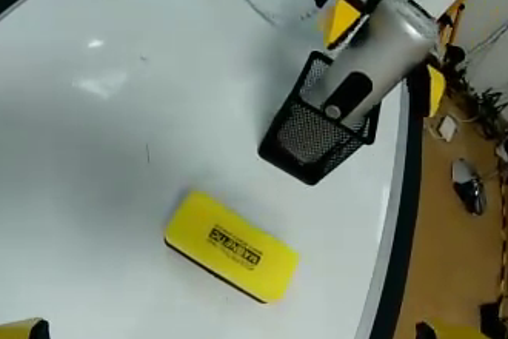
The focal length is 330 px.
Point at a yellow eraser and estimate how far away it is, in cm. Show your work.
Position in the image: (205, 231)
Endpoints: (175, 212), (288, 284)
Span in pixels = √((288 - 175)² + (284 - 212)²) = 134 px
Real span ≈ 11.0 cm
Depth = focal length · real span / span in pixels = 330 · 11.0 / 134 = 27.1 cm
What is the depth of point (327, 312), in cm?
28.2
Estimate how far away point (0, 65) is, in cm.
29.4
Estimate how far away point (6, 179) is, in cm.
25.1
